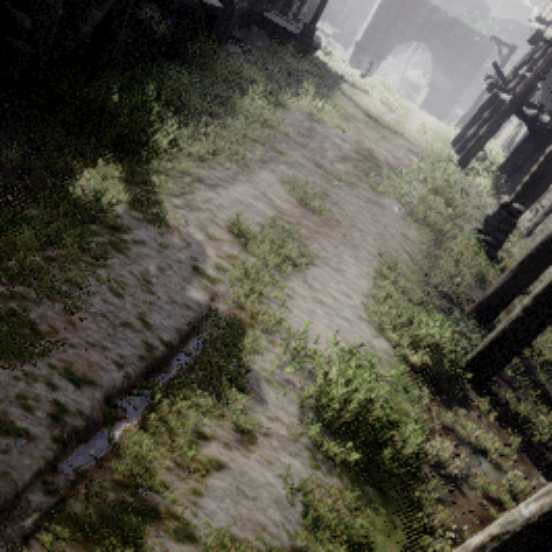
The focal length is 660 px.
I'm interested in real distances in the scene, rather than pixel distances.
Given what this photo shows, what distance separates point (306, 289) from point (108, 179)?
9.64ft

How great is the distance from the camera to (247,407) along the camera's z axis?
19.6 ft

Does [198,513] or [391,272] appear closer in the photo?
[198,513]

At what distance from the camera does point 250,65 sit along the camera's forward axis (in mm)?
19576

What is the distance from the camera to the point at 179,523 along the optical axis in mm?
4345

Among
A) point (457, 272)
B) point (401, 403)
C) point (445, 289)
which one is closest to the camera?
point (401, 403)

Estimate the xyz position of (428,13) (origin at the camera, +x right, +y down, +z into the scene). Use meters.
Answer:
(8.99, -15.56, 46.40)

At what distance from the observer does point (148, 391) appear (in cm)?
537

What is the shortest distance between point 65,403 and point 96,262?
2219 mm

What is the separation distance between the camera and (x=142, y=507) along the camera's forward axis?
4.21m

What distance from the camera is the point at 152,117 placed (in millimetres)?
11288

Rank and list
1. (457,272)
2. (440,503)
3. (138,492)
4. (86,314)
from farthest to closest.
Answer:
(457,272) → (440,503) → (86,314) → (138,492)

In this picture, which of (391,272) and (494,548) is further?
(391,272)

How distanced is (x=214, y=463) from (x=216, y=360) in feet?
4.93

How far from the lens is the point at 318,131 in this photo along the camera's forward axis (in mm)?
17146

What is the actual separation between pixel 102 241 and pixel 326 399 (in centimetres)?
291

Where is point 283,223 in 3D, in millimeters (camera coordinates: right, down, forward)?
(62, -733, 10545)

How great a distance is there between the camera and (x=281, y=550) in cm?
462

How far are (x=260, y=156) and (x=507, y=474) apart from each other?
7.37 metres

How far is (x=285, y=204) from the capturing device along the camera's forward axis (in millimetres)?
11399

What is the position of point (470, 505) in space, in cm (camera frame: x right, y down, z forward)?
(204, 244, 700)

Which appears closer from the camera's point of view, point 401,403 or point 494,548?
point 494,548

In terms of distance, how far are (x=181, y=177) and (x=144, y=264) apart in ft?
9.89
